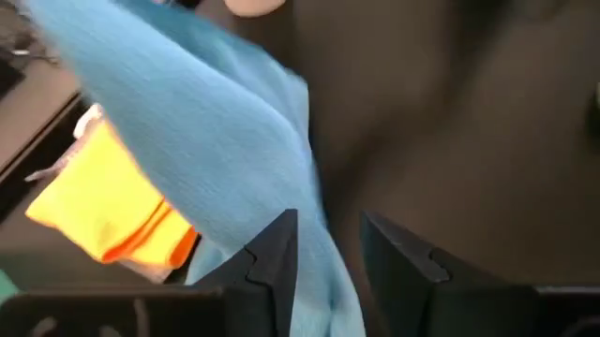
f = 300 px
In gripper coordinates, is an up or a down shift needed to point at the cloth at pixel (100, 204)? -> down
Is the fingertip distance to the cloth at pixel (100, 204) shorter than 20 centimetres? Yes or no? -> no
